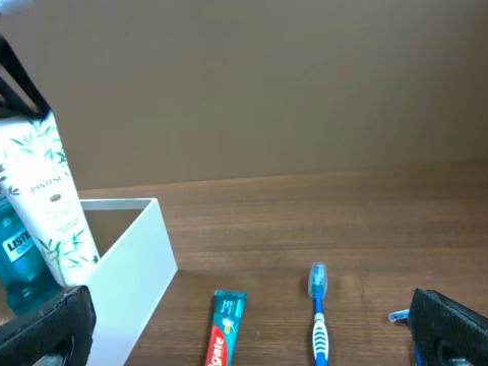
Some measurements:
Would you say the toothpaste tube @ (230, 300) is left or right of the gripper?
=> left
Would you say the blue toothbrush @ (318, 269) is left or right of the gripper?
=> right
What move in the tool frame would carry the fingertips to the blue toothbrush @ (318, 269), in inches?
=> right 2.3, then down 6.1, then forward 8.0
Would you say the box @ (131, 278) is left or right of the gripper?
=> left
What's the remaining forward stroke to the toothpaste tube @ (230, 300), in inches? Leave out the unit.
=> 7.2
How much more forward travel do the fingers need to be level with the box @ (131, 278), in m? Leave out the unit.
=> 0.171
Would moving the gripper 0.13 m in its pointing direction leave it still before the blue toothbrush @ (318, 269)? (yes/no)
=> yes
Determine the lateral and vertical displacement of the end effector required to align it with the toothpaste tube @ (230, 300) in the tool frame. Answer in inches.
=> left 1.3, then down 7.0
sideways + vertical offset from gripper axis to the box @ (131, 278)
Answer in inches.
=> left 4.8, then down 5.5
